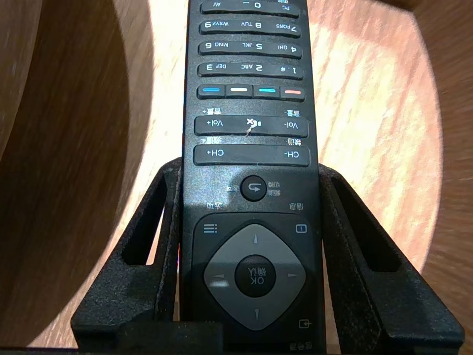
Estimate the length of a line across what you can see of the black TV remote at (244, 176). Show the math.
True size: about 4.1 cm
Edges: (182, 176), (317, 176)
Size in the image = 317 - 182 = 135 px
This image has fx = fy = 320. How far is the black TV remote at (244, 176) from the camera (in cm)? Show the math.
Distance from the camera = focal length * true size / size in the image = 320 * 4.1 / 135 = 9.7 cm
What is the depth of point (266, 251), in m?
0.089
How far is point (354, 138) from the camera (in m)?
0.164
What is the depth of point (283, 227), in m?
0.092
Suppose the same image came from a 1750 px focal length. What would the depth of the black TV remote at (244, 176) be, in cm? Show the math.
Distance from the camera = focal length * true size / size in the image = 1750 * 4.1 / 135 = 53.1 cm
